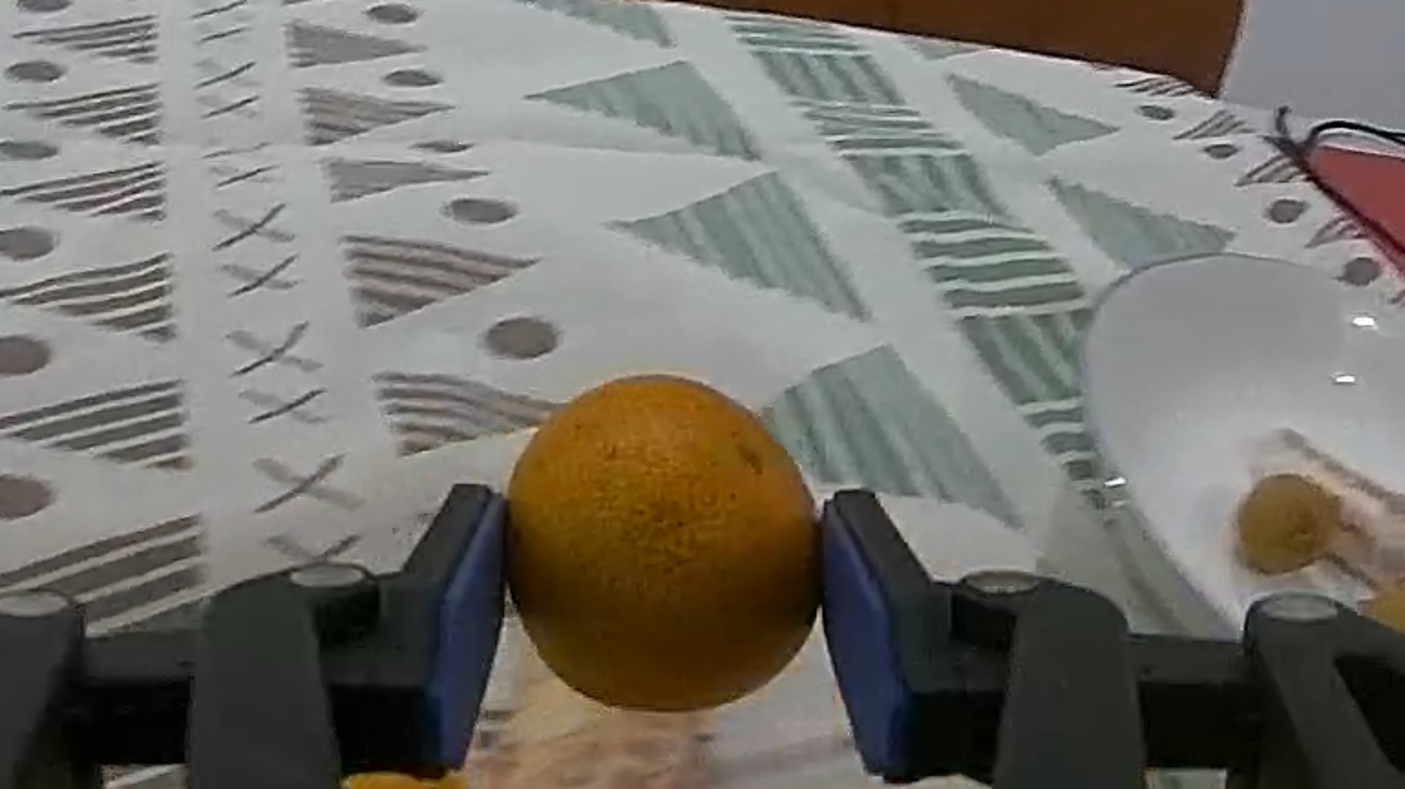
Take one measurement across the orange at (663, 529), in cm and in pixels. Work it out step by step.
Actual size ≈ 3.6 cm
Endpoints: (663, 377), (663, 709)
Size in pixels = 709 - 377 = 332 px
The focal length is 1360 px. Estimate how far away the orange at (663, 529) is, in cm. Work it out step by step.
Distance = focal length × actual size / size in pixels = 1360 × 3.6 / 332 = 14.7 cm
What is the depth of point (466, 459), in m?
0.299
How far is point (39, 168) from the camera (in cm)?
35.1
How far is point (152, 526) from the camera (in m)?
0.255
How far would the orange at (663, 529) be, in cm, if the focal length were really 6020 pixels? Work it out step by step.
Distance = focal length × actual size / size in pixels = 6020 × 3.6 / 332 = 65.3 cm
